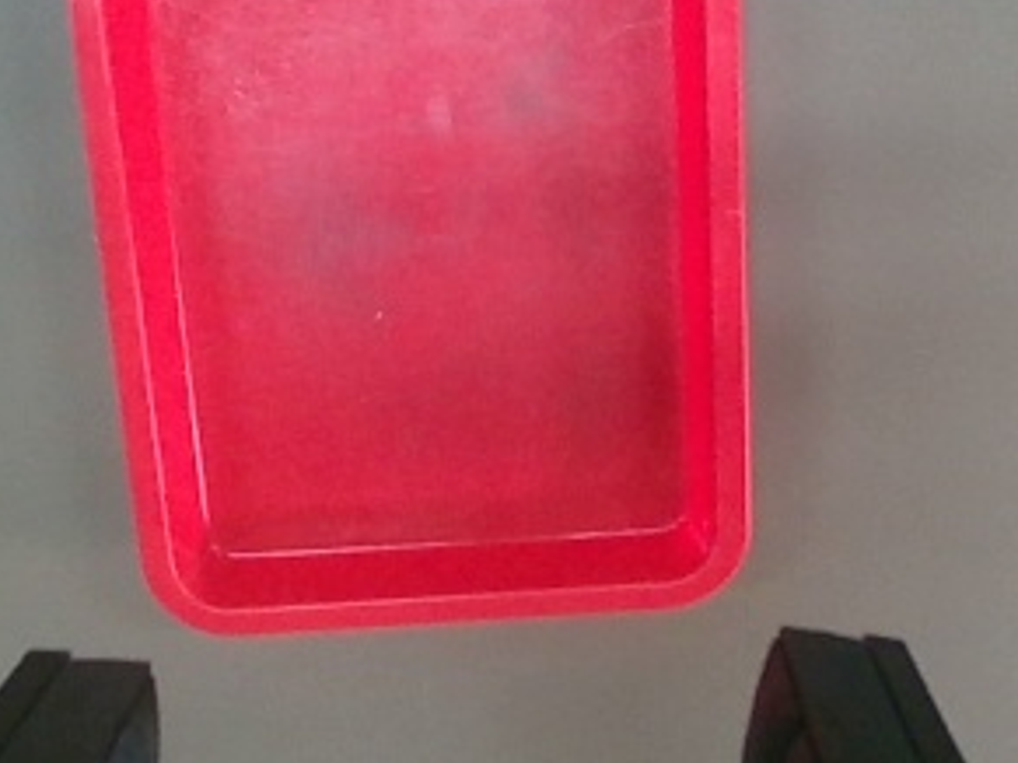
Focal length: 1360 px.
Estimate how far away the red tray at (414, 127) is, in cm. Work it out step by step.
True span ≈ 26.4 cm
Edge pixels: (103, 246), (742, 212)
Span in the image = √((742 − 103)² + (246 − 212)²) = 640 px
Distance = focal length × true span ÷ span in the image = 1360 × 26.4 ÷ 640 = 56.1 cm
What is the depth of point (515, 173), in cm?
57.9
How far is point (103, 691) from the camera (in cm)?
15.5
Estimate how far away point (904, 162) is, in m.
0.584
